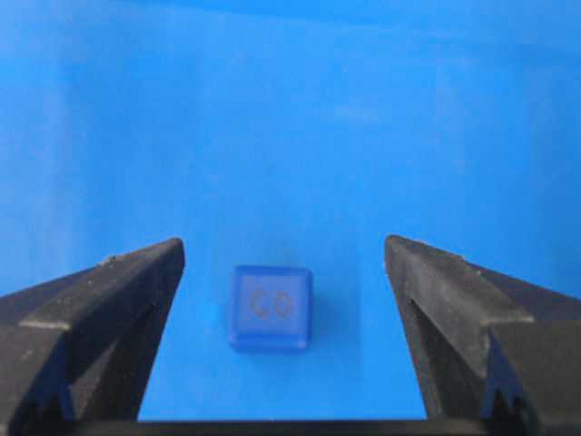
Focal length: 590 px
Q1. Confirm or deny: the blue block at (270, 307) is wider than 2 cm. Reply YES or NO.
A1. YES

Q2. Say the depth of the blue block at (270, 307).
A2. 28.1 cm

